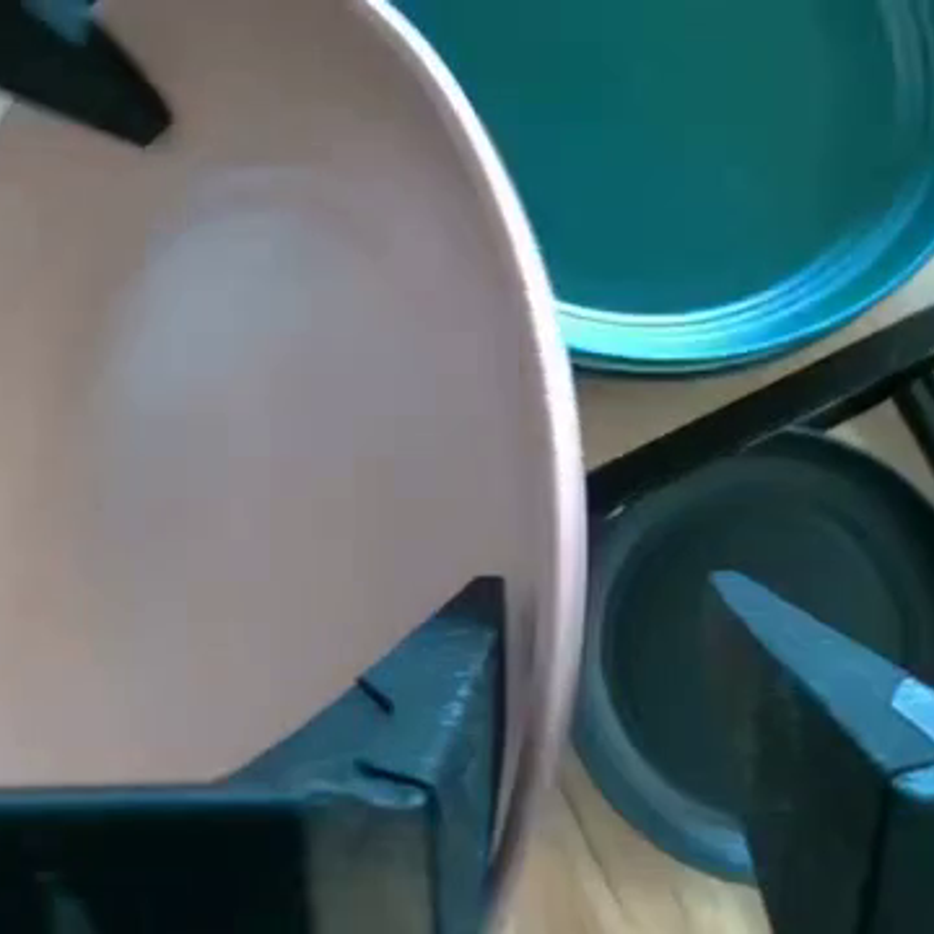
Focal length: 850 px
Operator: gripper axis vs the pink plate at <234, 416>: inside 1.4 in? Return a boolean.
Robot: false
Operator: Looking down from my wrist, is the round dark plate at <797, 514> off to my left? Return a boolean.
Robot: false
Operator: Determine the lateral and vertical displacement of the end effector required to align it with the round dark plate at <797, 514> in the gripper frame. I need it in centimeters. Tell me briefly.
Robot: You'd move 11.3 cm right and 10.4 cm down.
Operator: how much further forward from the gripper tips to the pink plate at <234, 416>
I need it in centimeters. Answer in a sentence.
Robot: Looking down the gripper's axis, the fingertips are behind the pink plate at <234, 416> by 5.3 cm.
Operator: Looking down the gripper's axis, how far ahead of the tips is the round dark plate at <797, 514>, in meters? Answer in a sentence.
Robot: In the gripper's forward direction, the gap from the tips to the round dark plate at <797, 514> measures 0.268 m.
